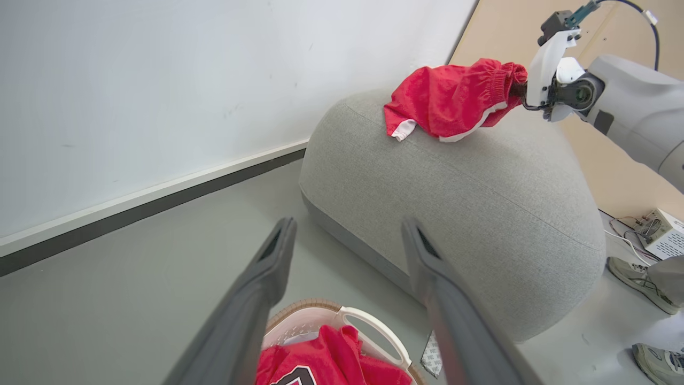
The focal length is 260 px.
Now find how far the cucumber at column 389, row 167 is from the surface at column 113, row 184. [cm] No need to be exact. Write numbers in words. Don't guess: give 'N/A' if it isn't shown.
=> N/A
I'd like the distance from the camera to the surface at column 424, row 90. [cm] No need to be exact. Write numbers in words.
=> forty-four centimetres
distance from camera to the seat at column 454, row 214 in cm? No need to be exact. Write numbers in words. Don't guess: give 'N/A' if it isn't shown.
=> forty-two centimetres
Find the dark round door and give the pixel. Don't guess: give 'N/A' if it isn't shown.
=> N/A
